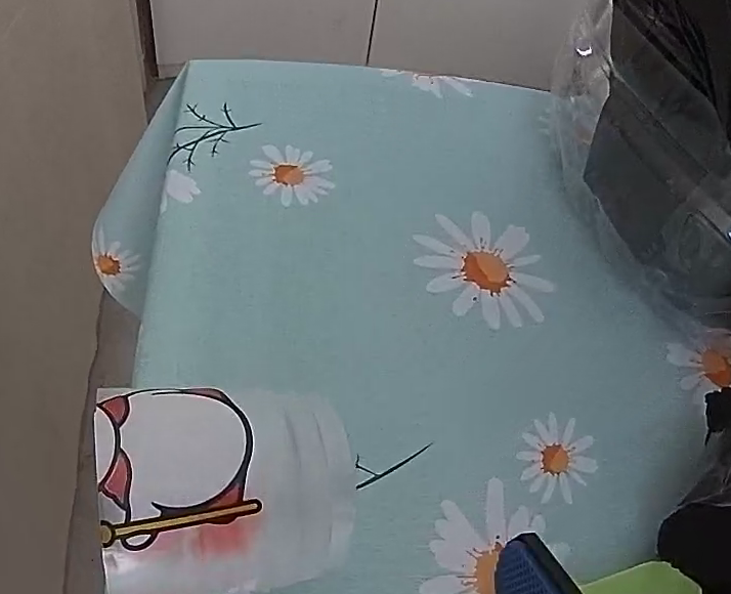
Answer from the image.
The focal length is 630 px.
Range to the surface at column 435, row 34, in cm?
I'd say 139.1 cm.
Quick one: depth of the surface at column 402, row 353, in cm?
That's 25.4 cm.
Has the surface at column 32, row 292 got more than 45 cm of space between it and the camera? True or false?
true
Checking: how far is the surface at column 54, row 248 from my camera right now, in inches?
The depth is 27.6 in.
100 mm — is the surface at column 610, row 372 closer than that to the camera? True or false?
false
